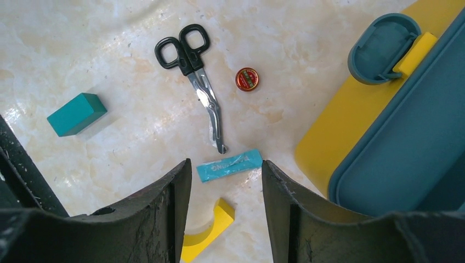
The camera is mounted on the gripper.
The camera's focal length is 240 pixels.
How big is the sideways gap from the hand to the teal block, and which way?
Left 15.8 centimetres.

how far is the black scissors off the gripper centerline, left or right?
Left 4.5 centimetres.

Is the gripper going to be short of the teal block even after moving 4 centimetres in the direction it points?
Yes.

